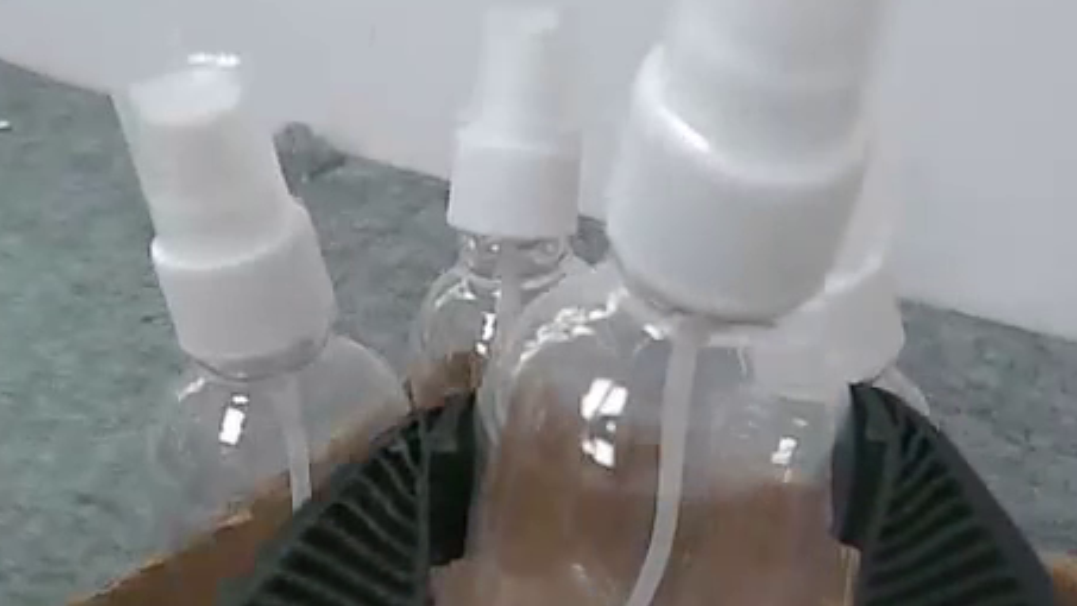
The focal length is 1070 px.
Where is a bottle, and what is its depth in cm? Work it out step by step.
Position in the image: (512, 210)
Opposite edges: (448, 200), (573, 229)
Apparent size = √((573 - 448)² + (229 - 200)²) = 128 px
Actual size ≈ 2.3 cm
Distance = focal length × actual size / apparent size = 1070 × 2.3 / 128 = 19.2 cm
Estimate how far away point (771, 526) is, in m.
0.117
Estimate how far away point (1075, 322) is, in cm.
35.7
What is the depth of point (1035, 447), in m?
0.309
